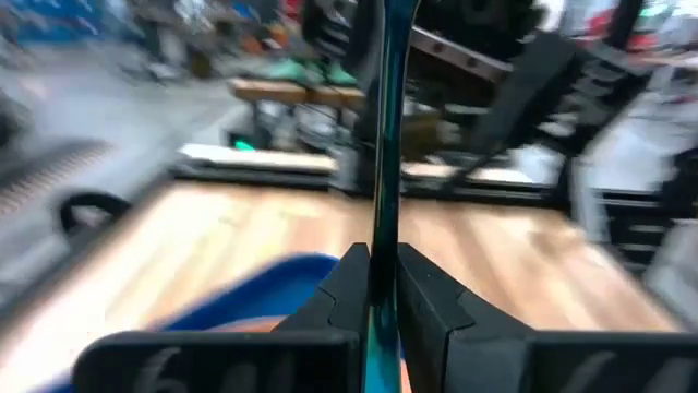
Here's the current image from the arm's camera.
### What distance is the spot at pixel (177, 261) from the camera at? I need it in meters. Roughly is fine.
0.45m.

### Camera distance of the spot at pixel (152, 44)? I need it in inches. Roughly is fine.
184in.

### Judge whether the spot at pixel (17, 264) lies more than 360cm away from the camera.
No.

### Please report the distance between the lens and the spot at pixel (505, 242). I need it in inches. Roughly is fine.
21in.

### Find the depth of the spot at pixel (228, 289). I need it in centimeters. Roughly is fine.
38cm.

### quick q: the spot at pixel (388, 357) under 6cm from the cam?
No.

